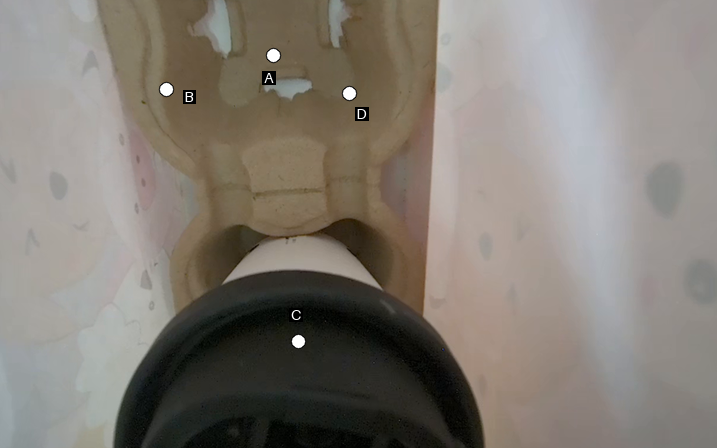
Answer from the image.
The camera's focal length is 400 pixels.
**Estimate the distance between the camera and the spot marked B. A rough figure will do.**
Roughly 14 centimeters.

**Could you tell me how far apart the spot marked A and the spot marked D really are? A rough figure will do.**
Roughly 3 centimeters.

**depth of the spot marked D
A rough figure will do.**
Roughly 15 centimeters.

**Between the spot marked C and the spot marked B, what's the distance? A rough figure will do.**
Roughly 11 centimeters.

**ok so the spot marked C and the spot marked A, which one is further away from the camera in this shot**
The spot marked A.

